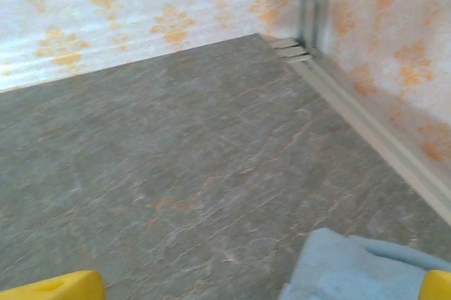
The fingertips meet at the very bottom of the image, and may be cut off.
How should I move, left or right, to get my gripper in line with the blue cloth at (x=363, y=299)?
Right, no doubt.
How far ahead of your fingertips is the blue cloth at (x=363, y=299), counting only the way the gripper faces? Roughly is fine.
5cm from the fingertips.
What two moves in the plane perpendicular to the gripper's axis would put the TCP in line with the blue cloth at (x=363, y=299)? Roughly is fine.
Move 5cm right and 6cm down.
